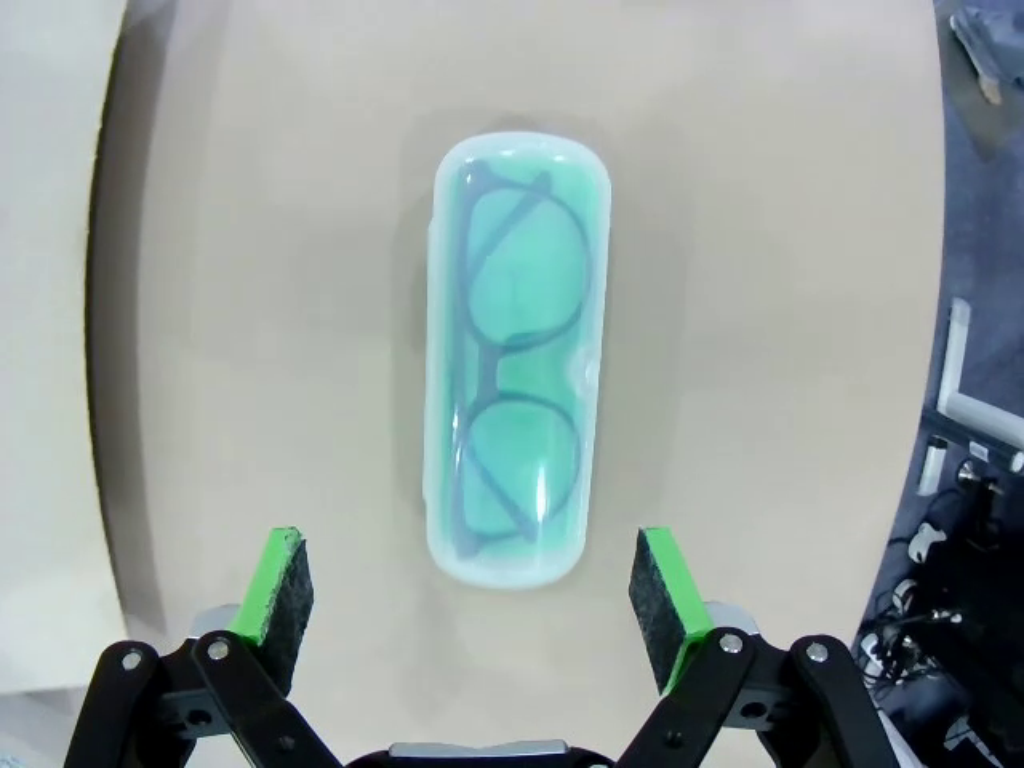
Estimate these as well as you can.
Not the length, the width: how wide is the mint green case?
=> about 65 mm
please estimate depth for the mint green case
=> about 199 mm
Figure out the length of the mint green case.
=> about 175 mm
